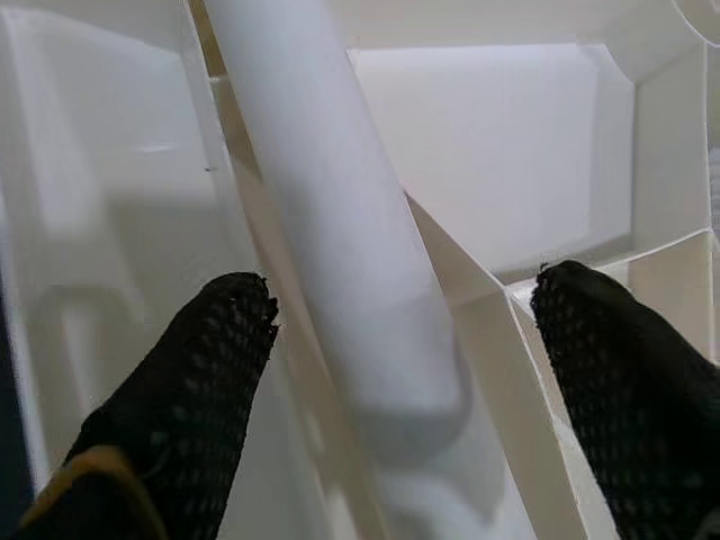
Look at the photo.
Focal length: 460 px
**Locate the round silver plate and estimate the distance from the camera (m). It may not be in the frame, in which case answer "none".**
none

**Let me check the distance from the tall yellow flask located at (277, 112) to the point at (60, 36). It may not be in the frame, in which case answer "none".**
none

